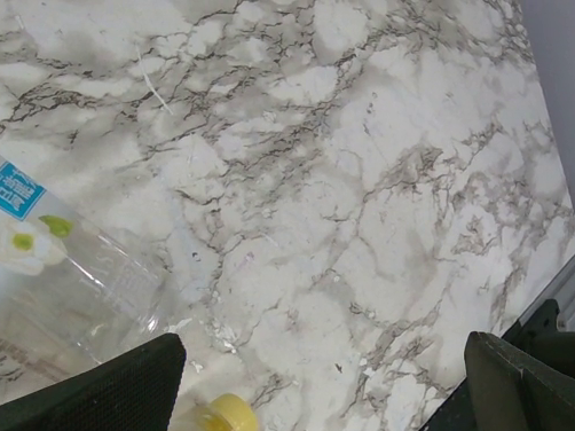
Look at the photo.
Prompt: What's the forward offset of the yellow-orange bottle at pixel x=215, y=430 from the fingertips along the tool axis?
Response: Approx. 2.4 cm.

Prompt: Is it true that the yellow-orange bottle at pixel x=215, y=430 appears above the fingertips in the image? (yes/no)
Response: No.

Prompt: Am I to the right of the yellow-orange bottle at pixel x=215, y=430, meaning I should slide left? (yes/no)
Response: Yes.

